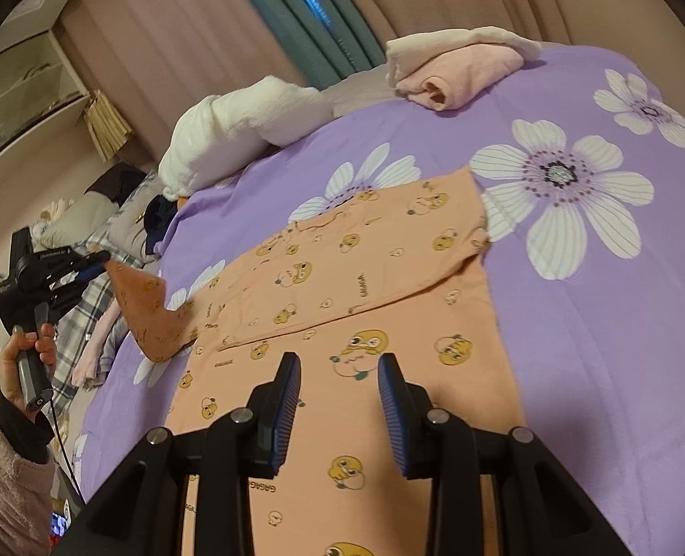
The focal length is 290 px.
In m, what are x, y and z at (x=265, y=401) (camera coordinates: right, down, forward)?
(-0.025, 0.040, 0.085)

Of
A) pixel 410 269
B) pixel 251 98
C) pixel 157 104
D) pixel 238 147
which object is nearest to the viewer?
pixel 410 269

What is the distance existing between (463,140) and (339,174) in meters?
0.22

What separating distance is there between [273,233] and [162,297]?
209 mm

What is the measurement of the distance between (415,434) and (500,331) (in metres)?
0.13

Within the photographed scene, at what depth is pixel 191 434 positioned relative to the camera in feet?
0.23

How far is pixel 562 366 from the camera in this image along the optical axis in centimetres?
13.2

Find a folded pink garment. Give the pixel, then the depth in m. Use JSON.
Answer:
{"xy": [452, 77], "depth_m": 0.336}

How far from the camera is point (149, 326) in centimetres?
34.5

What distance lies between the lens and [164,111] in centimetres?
117.3

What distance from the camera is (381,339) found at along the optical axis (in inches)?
8.53

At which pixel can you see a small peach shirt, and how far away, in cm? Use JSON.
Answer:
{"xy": [350, 310], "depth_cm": 25.0}

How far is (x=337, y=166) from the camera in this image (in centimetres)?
48.2

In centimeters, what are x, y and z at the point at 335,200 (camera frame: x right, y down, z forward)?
(-1.1, -11.8, 42.8)

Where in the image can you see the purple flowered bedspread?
(597, 334)

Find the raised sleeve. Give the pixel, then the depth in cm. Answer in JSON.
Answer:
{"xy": [148, 310], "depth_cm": 34.4}

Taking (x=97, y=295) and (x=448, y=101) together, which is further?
(x=97, y=295)

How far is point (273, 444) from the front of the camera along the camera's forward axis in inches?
2.72

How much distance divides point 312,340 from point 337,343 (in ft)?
0.10

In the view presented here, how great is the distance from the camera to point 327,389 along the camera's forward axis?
8.18 inches

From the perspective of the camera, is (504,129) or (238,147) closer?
(504,129)
